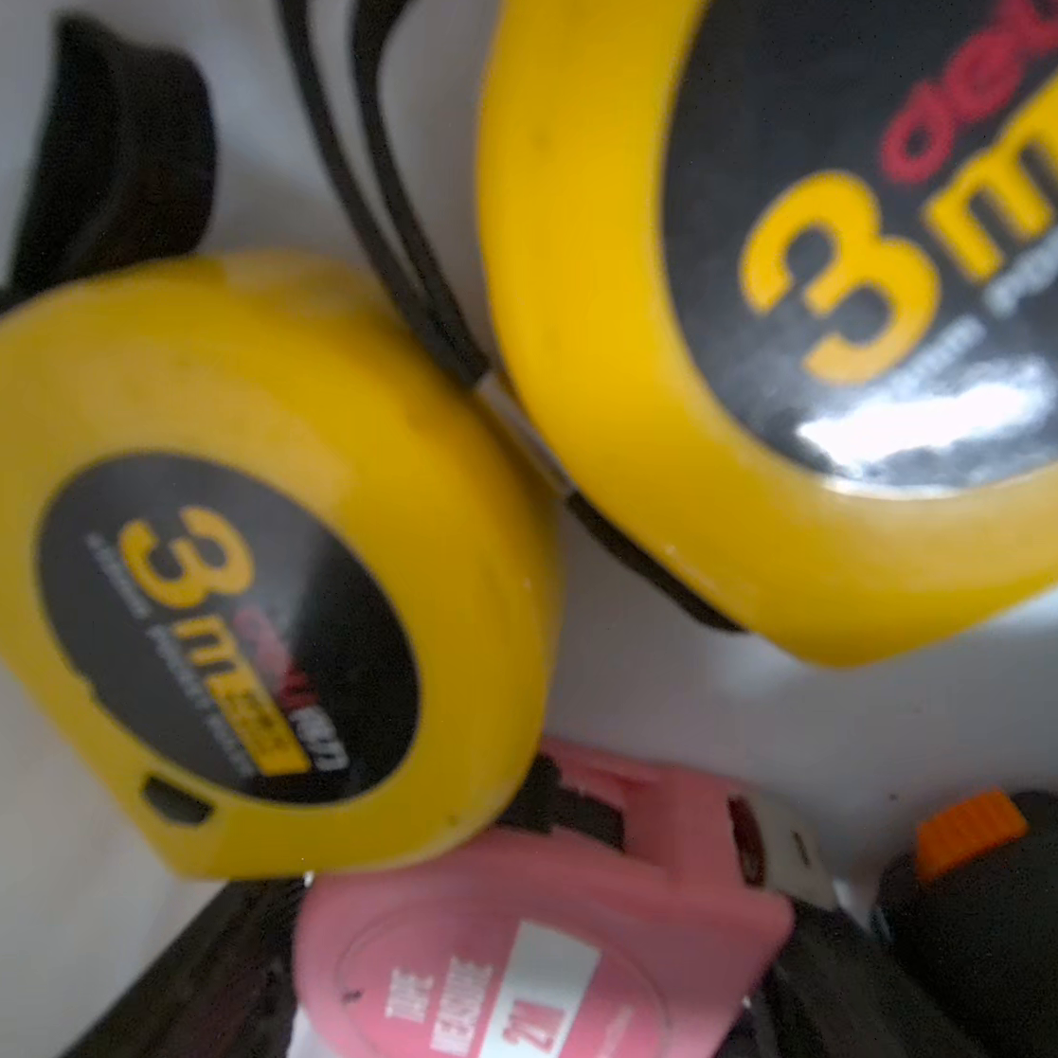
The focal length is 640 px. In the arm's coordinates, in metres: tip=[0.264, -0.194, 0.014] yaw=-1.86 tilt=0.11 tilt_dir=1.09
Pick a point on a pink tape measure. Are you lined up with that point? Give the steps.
Pink tape measure: at (510, 959)
Spot straight below the gripper: (522, 879)
Gap right in the picture ≈ 0.001 m
Gap up in the picture ≈ 0.014 m, ignoring height (the point only appears below the landing spot because of the viewpoint)
Picture right, in the arm's axes = (cos(yaw), sin(yaw)) = (cos(-1.86), sin(-1.86)) = (-0.285, -0.958)
Picture up, in the arm's axes = (-sin(yaw), cos(yaw)) = (0.958, -0.285)
Move = gap right * picture right + gap up * picture up = 0.001 * (-0.285, -0.958) + 0.014 * (0.958, -0.285) = (0.013, -0.005) m
New position = tip + move = (0.264, -0.194) + (0.013, -0.005) = (0.277, -0.199) m
Length of the move = sqrt(0.013^2 + (-0.005)^2) = 0.014 m
Lined up (within 0.02 m)? 0.014 < 0.02, so yes
